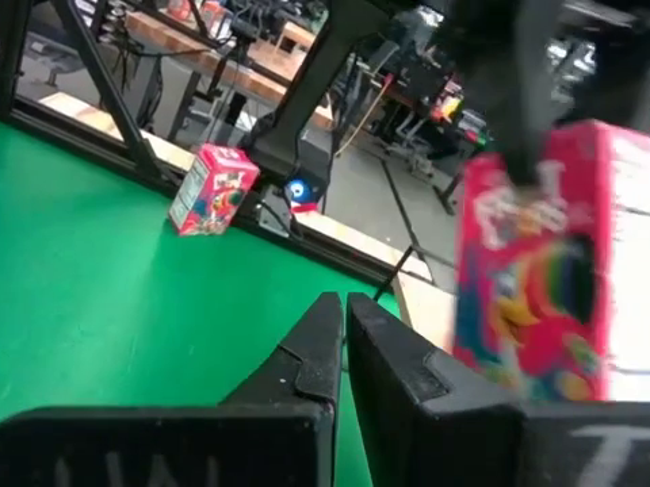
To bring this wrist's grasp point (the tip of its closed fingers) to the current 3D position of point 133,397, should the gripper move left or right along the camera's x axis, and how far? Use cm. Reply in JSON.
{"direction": "left", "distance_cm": 16.9}

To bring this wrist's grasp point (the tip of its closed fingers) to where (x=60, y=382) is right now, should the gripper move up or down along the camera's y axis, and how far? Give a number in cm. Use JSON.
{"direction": "down", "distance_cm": 9.4}

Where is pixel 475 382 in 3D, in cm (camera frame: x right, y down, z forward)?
(2.2, 2.0, 6.5)

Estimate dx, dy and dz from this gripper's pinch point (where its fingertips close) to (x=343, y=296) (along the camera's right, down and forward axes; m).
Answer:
(0.020, 0.062, 0.552)

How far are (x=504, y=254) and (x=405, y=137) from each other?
16.001 feet

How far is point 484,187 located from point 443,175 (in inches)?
197.52

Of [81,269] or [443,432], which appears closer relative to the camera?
[443,432]

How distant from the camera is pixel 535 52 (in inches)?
6.41

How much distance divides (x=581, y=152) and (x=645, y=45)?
0.076 m

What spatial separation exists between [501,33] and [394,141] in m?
4.885

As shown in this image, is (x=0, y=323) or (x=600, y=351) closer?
(x=600, y=351)

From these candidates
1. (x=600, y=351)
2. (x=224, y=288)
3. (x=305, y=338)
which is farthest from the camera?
(x=224, y=288)

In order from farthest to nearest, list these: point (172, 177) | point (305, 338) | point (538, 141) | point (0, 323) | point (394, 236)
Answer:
point (394, 236) > point (172, 177) > point (0, 323) > point (538, 141) > point (305, 338)

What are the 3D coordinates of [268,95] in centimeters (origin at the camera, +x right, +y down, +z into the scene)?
(-19.8, -51.9, 153.2)

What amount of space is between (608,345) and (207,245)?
523 millimetres

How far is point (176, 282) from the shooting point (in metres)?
0.505

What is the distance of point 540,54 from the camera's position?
16.3 centimetres

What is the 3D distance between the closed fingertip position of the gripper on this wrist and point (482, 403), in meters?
0.053

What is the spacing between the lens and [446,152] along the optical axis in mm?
4866

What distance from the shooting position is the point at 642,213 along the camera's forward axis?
0.141 meters

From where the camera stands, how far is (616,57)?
0.634 feet

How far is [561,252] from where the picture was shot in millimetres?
151

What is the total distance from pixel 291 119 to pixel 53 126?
1.158 feet

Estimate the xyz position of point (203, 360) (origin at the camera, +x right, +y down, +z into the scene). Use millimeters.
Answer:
(-121, 117, 435)

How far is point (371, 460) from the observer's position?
8.4 centimetres

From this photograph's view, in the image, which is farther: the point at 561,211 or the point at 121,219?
the point at 121,219

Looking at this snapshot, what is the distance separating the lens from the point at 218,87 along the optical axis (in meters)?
1.555
